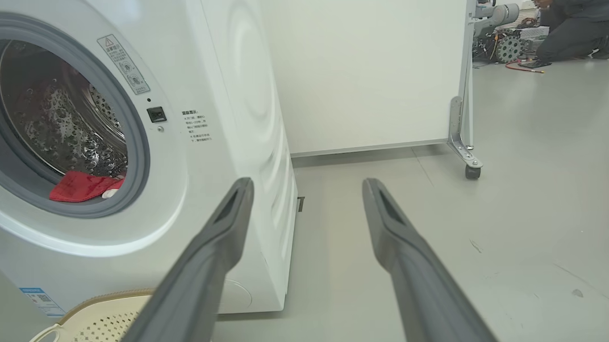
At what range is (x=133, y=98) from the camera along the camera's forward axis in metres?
0.375

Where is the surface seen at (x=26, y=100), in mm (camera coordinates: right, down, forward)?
(-531, -137, 503)

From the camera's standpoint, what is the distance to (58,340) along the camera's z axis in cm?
45.3

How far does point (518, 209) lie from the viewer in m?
0.771

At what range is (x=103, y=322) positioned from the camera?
20.46 inches

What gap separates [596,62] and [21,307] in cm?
334.0

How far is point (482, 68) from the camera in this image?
7.294 ft

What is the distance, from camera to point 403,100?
0.966 meters

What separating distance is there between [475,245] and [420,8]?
0.682 metres

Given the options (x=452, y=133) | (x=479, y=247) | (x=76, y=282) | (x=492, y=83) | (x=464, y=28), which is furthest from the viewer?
(x=492, y=83)

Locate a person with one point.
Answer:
(587, 8)

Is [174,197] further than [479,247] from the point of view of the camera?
No

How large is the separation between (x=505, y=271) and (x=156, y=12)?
2.589ft

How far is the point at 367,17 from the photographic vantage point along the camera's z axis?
0.850 m

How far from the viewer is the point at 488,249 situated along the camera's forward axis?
667mm

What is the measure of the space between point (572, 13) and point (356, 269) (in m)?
2.791

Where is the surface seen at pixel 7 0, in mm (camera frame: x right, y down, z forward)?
(-361, -209, 314)

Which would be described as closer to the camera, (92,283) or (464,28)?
(92,283)
